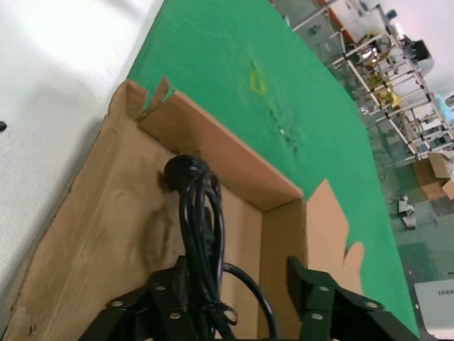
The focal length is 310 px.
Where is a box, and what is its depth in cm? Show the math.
Pixel: (432, 174)
Opposite edges: (426, 158), (442, 196)
Size in the image = sqrt((442 - 426)^2 + (196 - 158)^2) = 41 px
Actual size: about 60.8 cm
Distance from the camera = focal length * actual size / size in the image = 310 * 60.8 / 41 = 459.7 cm
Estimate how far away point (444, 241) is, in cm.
425.5
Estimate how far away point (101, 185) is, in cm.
21.8
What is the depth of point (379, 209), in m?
0.621
